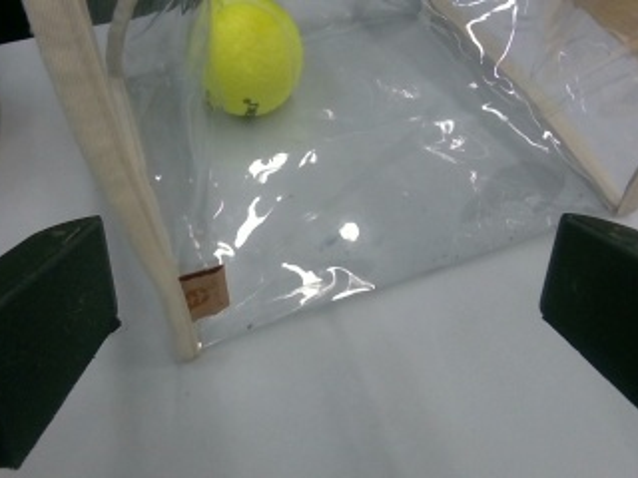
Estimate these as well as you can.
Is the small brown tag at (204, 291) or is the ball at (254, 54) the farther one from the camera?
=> the ball
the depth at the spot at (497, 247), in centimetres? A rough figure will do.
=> 23 cm
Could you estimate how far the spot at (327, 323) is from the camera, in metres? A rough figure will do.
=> 0.21 m
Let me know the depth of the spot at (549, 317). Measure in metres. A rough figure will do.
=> 0.09 m
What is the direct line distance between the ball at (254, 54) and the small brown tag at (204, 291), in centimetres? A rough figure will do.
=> 13 cm
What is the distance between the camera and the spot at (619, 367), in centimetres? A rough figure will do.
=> 8 cm
